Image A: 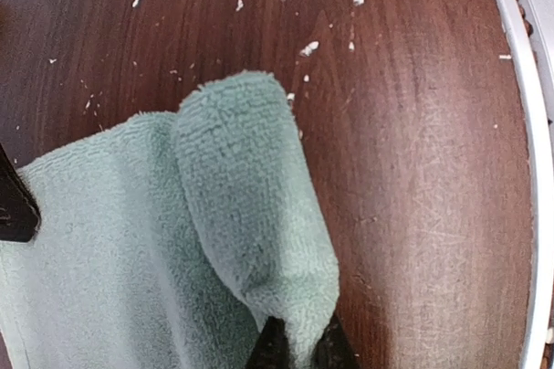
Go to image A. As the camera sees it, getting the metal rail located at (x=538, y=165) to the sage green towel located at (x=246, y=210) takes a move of 113 millimeters to the left, 13 millimeters down and 13 millimeters back.
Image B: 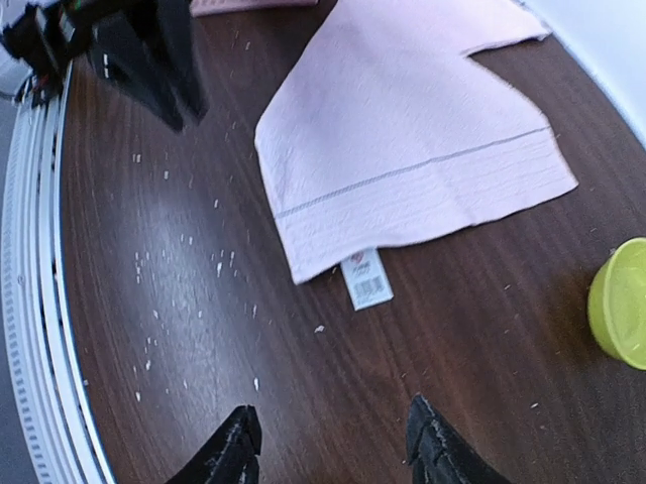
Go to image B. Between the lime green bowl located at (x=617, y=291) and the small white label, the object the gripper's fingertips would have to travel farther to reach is the lime green bowl.
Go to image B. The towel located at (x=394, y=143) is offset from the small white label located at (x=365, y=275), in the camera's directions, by 33 millimeters to the right, 119 millimeters up and 35 millimeters forward.
